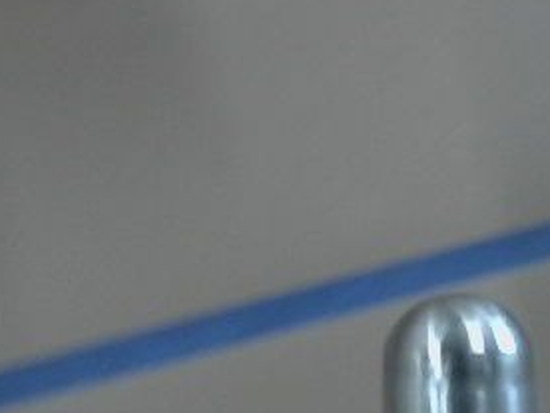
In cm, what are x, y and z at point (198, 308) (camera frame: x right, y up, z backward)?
(-1.9, -2.5, -23.7)

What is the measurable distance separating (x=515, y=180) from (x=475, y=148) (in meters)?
0.013

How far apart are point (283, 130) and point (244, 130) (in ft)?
0.034

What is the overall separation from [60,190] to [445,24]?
0.354 ft

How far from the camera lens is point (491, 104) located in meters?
0.238

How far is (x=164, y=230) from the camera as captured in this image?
241 mm

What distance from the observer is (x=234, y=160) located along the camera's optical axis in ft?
0.793

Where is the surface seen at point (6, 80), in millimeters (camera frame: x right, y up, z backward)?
(-68, 32, -249)

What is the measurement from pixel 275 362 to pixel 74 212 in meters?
0.063

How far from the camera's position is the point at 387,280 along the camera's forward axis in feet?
0.770

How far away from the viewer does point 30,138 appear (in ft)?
0.808

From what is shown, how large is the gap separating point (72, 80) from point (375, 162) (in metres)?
0.080

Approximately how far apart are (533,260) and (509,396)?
0.097 metres

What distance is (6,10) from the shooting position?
9.88 inches

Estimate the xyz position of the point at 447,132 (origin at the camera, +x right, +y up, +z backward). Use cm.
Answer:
(4.5, 1.9, -23.8)

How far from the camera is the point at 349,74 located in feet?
0.795

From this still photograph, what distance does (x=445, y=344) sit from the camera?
0.471 ft

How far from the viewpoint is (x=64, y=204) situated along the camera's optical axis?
0.243 metres
